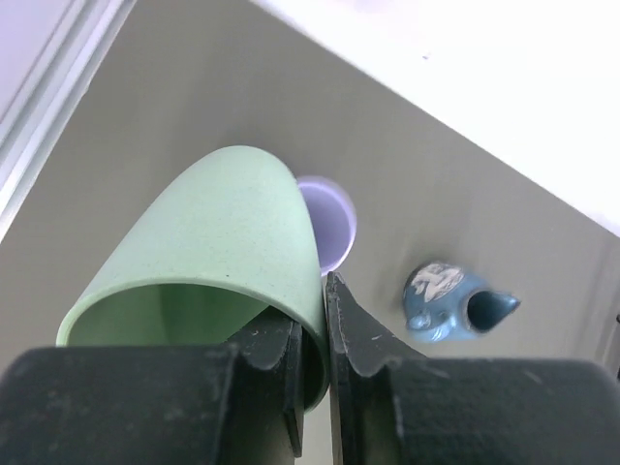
how far pixel (64, 232) from the pale green tumbler at (214, 243)
(in centimeters)
Around 31.7 cm, point to point.
Length of the straight line joining pixel (51, 198) and pixel (148, 177)? (in centimeters)
Close to 8.5 cm.
What depth does the camera see the pale green tumbler at (214, 243) at? (in centimeters)
It's about 10.2 cm away.
